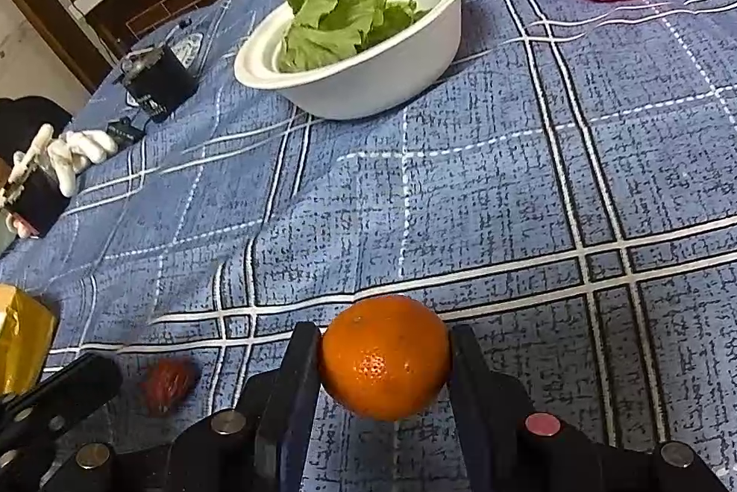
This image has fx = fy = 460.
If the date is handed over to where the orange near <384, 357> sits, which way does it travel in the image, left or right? right
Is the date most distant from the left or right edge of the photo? right
